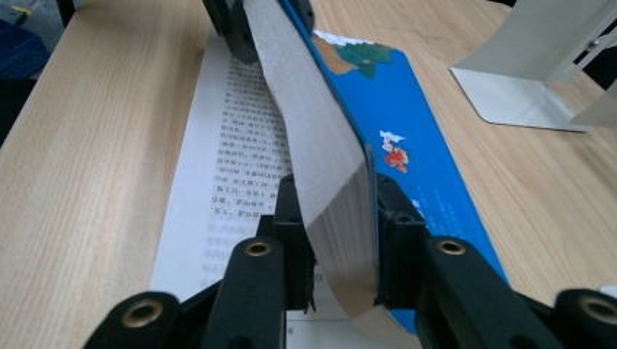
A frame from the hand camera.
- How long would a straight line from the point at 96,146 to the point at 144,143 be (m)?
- Roughly 0.026 meters
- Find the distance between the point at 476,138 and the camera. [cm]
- Roughly 27.7 centimeters
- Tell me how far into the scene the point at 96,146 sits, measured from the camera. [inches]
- Roughly 7.3 inches
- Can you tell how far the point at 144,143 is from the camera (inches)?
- Roughly 7.6 inches
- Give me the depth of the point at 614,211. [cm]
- Roughly 26.0 centimeters
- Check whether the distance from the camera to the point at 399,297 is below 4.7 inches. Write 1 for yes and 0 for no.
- 1
